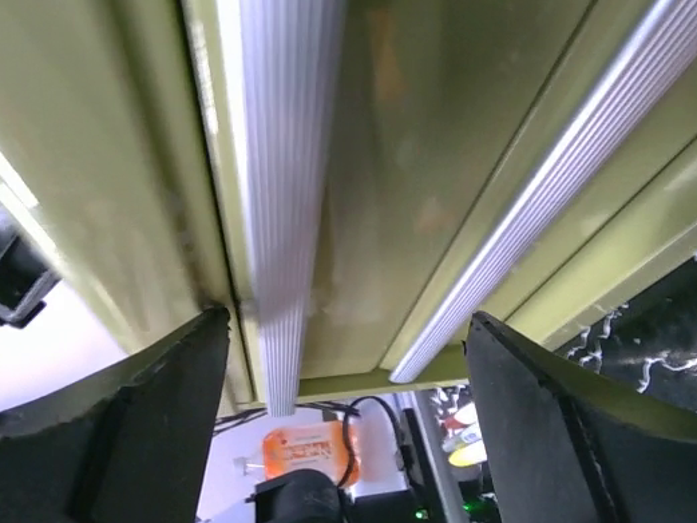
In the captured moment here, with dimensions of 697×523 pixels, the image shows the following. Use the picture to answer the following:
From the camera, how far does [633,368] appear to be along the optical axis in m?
0.20

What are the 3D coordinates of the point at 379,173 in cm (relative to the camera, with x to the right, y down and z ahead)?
(0.6, -1.9, 11.0)

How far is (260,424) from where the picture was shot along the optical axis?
0.87 metres

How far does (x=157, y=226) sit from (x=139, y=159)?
1.9cm

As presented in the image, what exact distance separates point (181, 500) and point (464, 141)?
9.5cm

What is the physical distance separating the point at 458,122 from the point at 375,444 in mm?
654

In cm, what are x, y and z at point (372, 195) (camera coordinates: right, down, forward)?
(0.5, -1.5, 11.7)

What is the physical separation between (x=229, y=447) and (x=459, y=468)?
0.56 m

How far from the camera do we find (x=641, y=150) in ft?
0.39

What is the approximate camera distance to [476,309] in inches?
6.78

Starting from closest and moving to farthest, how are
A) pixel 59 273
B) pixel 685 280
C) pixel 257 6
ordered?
pixel 257 6 → pixel 59 273 → pixel 685 280

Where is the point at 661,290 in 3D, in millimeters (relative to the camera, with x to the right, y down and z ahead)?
(108, 10, 179)

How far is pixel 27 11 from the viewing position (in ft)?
0.22

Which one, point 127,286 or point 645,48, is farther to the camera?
point 127,286

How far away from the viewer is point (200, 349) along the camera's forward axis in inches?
4.81

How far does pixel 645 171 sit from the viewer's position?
4.98 inches

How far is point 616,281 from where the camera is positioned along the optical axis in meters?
0.17

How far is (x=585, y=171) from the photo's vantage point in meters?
0.11

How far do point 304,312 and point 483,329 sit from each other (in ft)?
0.16

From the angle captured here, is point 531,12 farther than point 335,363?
No

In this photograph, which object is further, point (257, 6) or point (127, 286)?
point (127, 286)

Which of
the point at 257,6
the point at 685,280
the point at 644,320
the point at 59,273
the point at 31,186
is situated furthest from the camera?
the point at 644,320

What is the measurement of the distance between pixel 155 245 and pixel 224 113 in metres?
0.04
